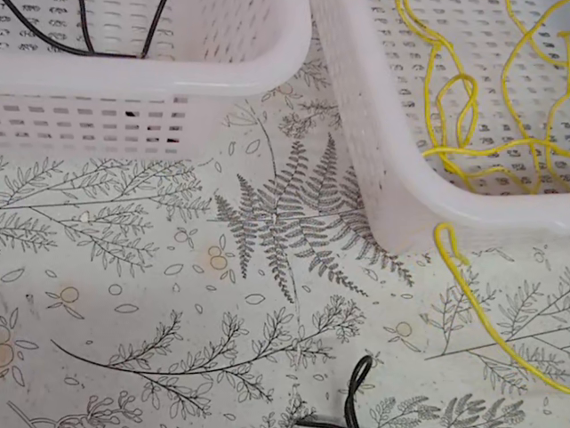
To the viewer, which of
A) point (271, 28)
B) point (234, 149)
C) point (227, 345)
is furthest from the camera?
point (234, 149)

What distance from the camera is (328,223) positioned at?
34.6cm

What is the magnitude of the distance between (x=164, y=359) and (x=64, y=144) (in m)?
0.112

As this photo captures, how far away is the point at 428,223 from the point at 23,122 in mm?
190

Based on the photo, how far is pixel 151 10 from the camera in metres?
0.382

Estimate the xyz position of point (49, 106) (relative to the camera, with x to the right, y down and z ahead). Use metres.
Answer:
(-0.103, -0.042, 0.258)

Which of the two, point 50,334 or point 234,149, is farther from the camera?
point 234,149

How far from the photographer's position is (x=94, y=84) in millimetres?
224

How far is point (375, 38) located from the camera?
267 millimetres

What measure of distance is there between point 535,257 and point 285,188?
157 mm

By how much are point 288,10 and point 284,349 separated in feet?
0.493

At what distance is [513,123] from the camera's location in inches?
16.20

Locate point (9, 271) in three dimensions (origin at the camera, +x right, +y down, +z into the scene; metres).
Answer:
(-0.138, 0.028, 0.288)

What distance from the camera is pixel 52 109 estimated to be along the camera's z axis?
261 millimetres

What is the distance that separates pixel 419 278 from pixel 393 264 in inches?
0.64

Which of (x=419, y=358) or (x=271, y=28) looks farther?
(x=419, y=358)

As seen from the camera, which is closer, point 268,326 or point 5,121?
point 5,121

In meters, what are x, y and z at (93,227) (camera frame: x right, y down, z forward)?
(-0.102, 0.008, 0.310)

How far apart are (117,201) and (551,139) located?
0.284 meters

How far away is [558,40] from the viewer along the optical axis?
0.462 metres

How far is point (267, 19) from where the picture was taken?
28.1 centimetres

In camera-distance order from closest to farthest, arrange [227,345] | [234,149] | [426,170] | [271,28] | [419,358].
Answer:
1. [426,170]
2. [271,28]
3. [227,345]
4. [419,358]
5. [234,149]

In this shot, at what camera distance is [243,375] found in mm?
291
